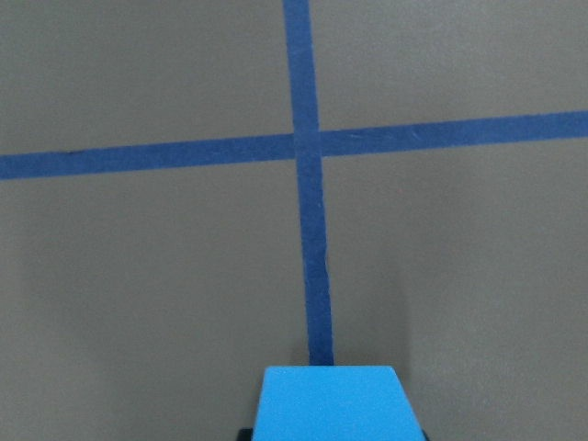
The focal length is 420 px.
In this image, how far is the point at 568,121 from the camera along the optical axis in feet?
0.532

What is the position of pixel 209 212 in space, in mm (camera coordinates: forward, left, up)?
(170, 34, 3)

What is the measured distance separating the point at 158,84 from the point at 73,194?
0.056 m

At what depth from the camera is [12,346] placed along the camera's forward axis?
0.579ft

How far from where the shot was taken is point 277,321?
0.171 m

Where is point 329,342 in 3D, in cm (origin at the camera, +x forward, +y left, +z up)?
(17.0, -1.4, -5.0)

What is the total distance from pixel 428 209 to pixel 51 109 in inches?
6.15

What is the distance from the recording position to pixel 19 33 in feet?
0.559

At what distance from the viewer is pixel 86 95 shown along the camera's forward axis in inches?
6.71

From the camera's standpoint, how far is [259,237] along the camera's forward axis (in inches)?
6.68

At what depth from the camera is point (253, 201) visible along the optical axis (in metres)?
0.169

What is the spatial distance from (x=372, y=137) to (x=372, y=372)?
0.087 metres

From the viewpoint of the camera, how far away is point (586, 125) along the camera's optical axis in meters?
0.162

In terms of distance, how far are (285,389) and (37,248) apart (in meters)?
0.118

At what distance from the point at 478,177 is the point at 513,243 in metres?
0.029

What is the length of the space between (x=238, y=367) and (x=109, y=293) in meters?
0.061

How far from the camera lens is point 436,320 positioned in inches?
6.61

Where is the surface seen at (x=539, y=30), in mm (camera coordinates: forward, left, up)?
(161, -94, 72)
